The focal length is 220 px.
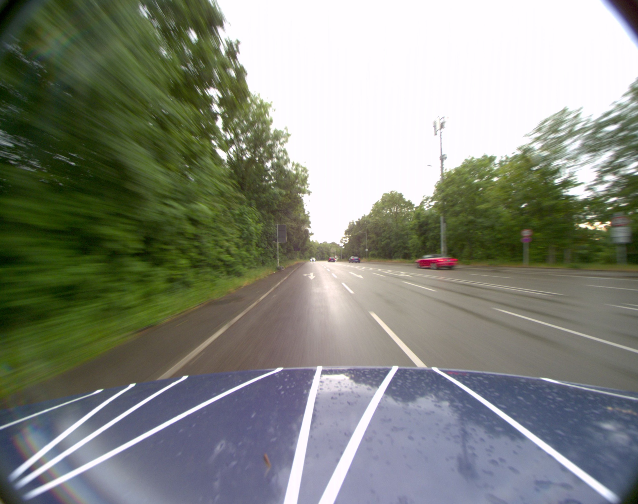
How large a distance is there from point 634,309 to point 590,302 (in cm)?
84

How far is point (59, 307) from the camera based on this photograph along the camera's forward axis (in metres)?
3.76

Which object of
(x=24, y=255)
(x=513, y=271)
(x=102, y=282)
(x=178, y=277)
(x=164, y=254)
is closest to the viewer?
(x=24, y=255)

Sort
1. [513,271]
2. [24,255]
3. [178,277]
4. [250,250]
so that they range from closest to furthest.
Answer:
[24,255]
[178,277]
[250,250]
[513,271]

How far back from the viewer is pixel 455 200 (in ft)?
73.5

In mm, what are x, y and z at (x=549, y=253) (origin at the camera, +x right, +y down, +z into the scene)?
(17390, -76, 17025)

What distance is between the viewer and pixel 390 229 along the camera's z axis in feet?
151

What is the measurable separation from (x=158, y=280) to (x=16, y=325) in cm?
227

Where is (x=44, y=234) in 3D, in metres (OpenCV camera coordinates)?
(-4.22, -0.31, 3.42)

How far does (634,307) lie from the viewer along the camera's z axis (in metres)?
5.87

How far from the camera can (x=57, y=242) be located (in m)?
3.95

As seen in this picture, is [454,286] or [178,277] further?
[454,286]

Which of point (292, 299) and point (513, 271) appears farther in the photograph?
point (513, 271)

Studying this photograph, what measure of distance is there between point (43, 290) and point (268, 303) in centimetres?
528

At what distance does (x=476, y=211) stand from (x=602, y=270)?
11737 mm

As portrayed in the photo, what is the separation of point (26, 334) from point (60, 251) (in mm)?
1361

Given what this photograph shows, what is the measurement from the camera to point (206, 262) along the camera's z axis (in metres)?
8.27

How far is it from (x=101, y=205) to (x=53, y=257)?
1.09 m

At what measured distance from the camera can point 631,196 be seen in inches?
634

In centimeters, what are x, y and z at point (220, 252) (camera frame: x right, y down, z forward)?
(-419, -7, 939)

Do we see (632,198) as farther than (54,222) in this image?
Yes

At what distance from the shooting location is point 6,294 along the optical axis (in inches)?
121

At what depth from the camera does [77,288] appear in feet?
12.8
